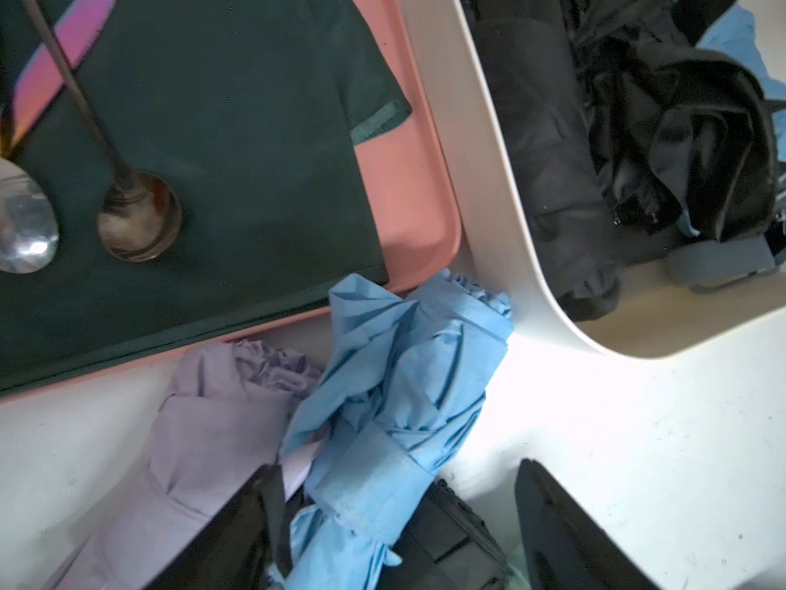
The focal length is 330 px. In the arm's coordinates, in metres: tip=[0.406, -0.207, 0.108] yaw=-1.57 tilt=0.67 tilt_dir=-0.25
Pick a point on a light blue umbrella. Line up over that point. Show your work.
Light blue umbrella: at (410, 368)
Going straight down, the gripper lands at: (384, 444)
Offset right in the picture ≈ 0.011 m
Offset up in the picture ≈ 0.027 m
Picture right, in the arm's axes = (cos(yaw), sin(yaw)) = (cos(-1.57), sin(-1.57)) = (0.001, -1.000)
Picture up, in the arm's axes = (-sin(yaw), cos(yaw)) = (1.000, 0.001)
Move = offset right × picture right + offset up × picture up = 0.011 × (0.001, -1.000) + 0.027 × (1.000, 0.001) = (0.027, -0.011) m
New position = tip + move = (0.406, -0.207) + (0.027, -0.011) = (0.433, -0.218) m
Distance to move = √(0.027² + (-0.011)²) = 0.029 m
Lined up already (within 0.02 m)? 0.029 ≥ 0.02, so no
